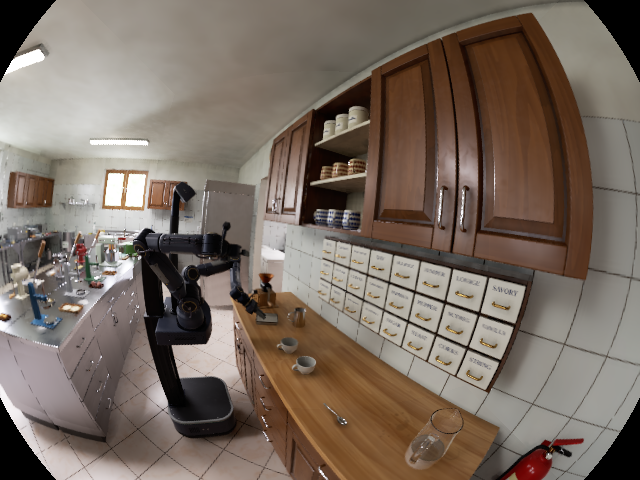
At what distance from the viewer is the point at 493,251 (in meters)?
0.360

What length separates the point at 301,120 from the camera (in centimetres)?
121.0

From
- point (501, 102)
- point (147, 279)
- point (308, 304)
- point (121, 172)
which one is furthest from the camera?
point (121, 172)

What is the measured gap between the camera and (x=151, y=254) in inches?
25.08

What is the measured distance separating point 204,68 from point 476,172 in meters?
1.862

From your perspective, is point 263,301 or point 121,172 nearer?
point 263,301

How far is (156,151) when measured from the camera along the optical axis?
315.2 centimetres

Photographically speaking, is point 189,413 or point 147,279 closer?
point 147,279

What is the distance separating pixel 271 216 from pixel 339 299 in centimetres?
82.9

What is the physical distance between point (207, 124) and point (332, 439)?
3.127 metres

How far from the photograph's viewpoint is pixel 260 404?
1048mm

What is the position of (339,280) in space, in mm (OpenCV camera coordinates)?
(93, 193, 1009)

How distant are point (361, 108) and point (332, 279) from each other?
2.824ft

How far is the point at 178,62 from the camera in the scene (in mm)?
962

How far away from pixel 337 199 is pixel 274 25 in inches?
45.55

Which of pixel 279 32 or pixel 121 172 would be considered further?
pixel 121 172

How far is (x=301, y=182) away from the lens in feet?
3.777

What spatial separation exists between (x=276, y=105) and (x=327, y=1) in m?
1.335

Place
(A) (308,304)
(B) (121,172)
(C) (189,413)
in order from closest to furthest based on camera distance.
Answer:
(C) (189,413) → (A) (308,304) → (B) (121,172)

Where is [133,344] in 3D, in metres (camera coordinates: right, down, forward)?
(-2.118, 1.187, 1.579)

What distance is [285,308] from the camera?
1.560 meters

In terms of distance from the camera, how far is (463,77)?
373mm

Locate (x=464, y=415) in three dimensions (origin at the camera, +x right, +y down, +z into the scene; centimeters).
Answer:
(57.8, 70.3, 51.3)
